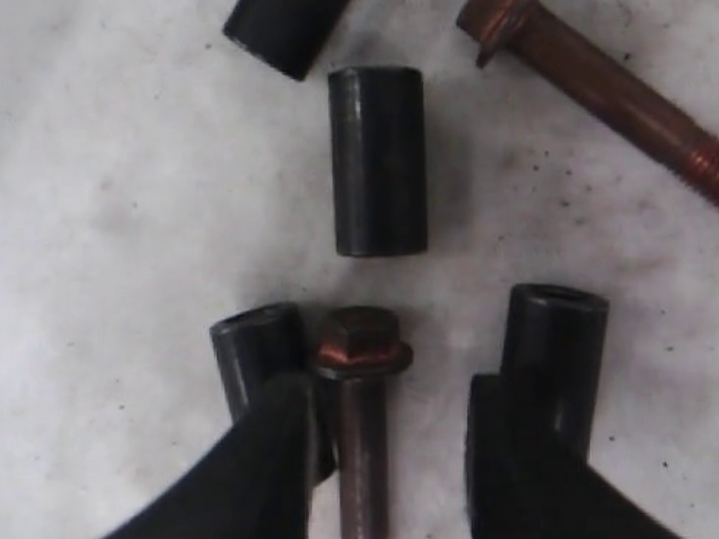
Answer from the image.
Would the spot at pixel [708, 536] be more than 60mm from the camera in this shot? -> Yes
what depth is the spot at pixel [34, 251] at -> 161mm
Determine whether the spot at pixel [700, 35] or the spot at pixel [117, 349] is closer to the camera. -> The spot at pixel [700, 35]
